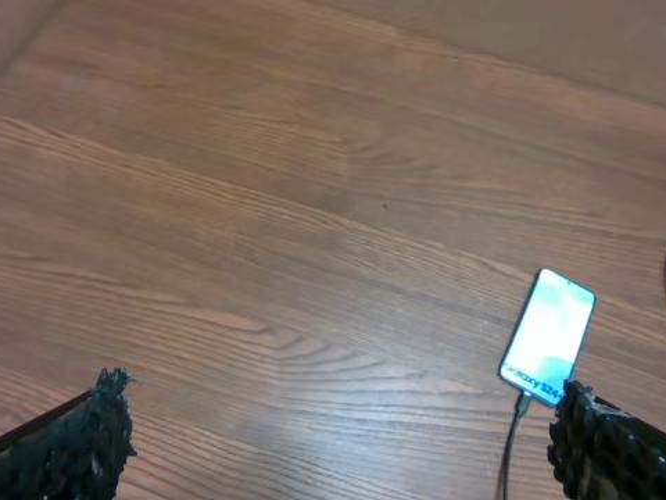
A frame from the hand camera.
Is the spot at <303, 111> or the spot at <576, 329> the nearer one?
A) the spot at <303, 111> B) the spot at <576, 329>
B
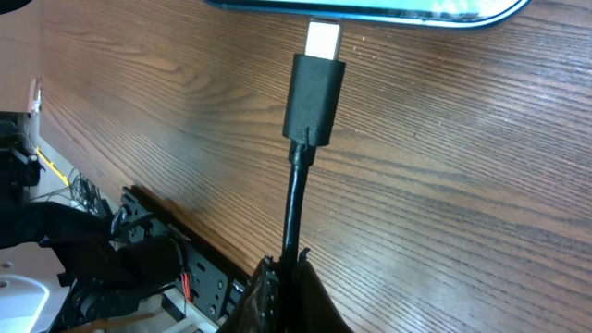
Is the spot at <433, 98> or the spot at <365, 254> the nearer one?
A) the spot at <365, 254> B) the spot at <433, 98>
B
